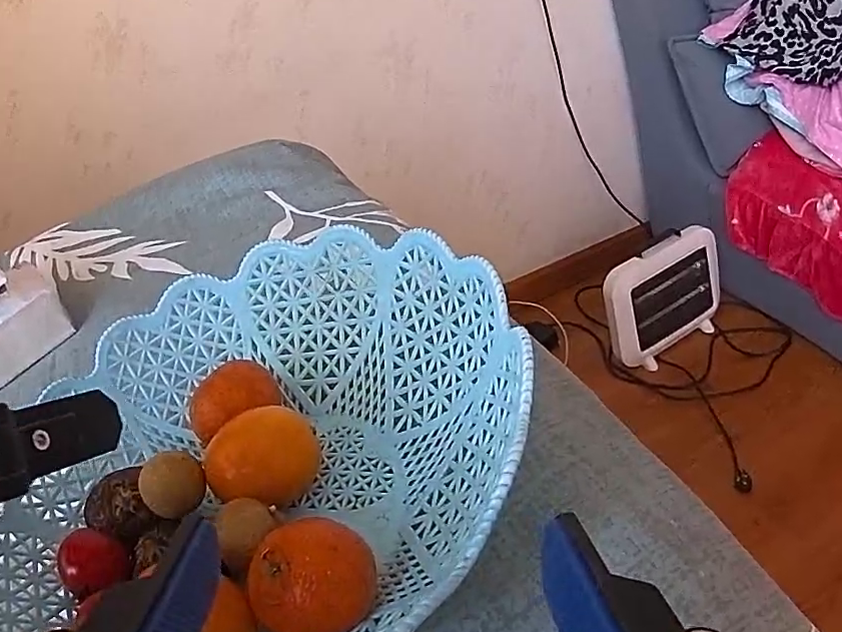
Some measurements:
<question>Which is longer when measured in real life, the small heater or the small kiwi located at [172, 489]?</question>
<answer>The small heater</answer>
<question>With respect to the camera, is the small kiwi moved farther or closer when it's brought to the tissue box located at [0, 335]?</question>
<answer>Farther</answer>
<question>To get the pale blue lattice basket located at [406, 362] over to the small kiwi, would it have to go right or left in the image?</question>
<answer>Left</answer>
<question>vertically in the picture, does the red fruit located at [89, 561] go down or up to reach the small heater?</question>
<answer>Up</answer>
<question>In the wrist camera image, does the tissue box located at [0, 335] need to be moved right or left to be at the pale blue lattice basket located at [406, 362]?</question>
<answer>Right</answer>
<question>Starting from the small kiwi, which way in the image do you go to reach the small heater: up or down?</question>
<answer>Up</answer>
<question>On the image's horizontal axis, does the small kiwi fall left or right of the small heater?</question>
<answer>Left</answer>
